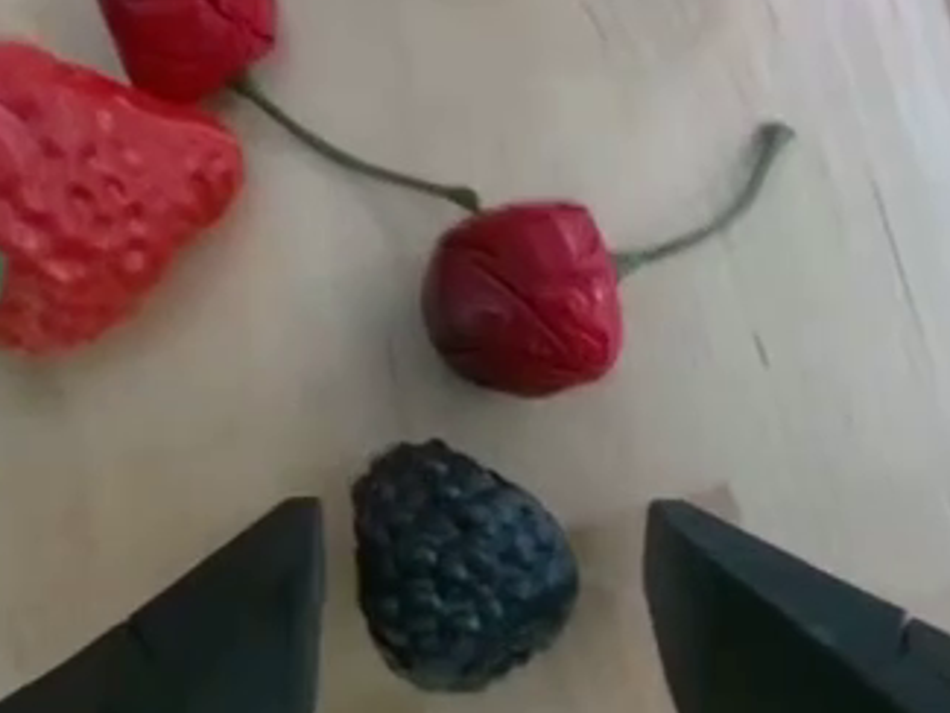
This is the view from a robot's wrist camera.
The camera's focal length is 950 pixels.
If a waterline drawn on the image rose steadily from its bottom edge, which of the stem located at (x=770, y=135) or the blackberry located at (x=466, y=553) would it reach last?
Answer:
The stem
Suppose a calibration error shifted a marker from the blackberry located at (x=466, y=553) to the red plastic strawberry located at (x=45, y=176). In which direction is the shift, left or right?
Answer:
Left
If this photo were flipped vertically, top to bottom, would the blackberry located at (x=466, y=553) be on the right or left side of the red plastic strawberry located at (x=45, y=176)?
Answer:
Right
